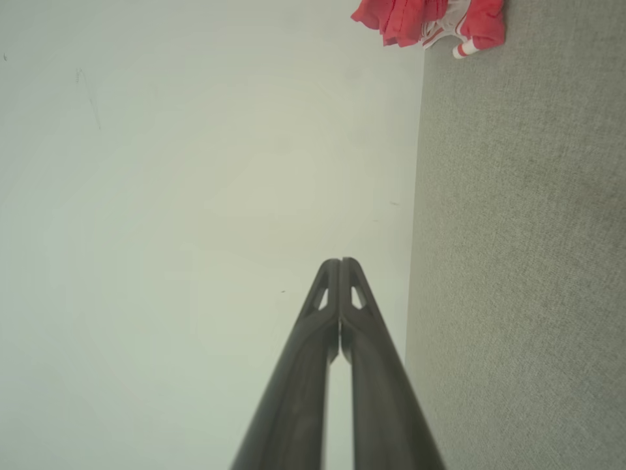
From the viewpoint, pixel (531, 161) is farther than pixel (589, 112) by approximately 4.3 cm.
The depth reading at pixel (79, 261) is 63.8 cm.
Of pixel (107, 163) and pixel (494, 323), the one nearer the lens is pixel (494, 323).
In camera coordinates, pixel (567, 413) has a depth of 15.3 cm.
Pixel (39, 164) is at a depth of 58.0 cm.
